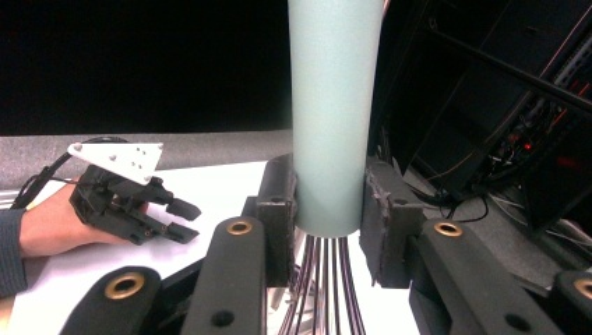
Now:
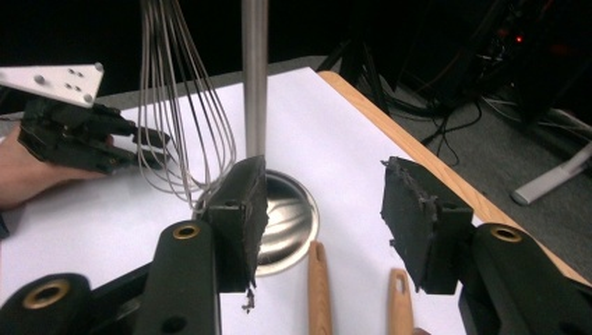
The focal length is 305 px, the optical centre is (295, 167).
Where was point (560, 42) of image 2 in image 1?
[567, 158]
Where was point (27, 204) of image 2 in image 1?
[50, 257]
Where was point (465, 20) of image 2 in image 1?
[480, 123]
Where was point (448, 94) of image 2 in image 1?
[458, 187]
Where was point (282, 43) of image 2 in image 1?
hidden
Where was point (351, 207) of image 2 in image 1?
[364, 312]
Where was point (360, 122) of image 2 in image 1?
hidden
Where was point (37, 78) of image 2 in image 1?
[111, 156]
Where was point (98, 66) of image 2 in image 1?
[160, 145]
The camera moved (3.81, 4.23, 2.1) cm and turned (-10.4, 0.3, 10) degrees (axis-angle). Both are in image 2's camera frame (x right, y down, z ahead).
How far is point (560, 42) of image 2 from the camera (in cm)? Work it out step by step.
Match in image 1: (567, 158)
Lens distortion: small
Corrected for the turn = (567, 158) rotated by (10.4, -0.3, -10) degrees = (563, 53)
Shift in y = 53 - 42 = 11 px
Pixels from centre = 53 - 167 = -114 px
Depth = (focal length × move down - pixels from centre × move ahead) / shift = (305 × 4.23 - (-114) × 2.1) / 11 = (1290.15 - (-239.4)) / 11 = 1529.55 / 11 = 139.0 cm
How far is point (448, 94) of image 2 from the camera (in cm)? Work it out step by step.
Match in image 1: (458, 187)
Lens distortion: small
Corrected for the turn = (458, 187) rotated by (10.4, -0.3, -10) degrees = (454, 103)
Shift in y = 103 - 94 = 9 px, too small to triangulate
Depth by eye ≈ 147.1 cm
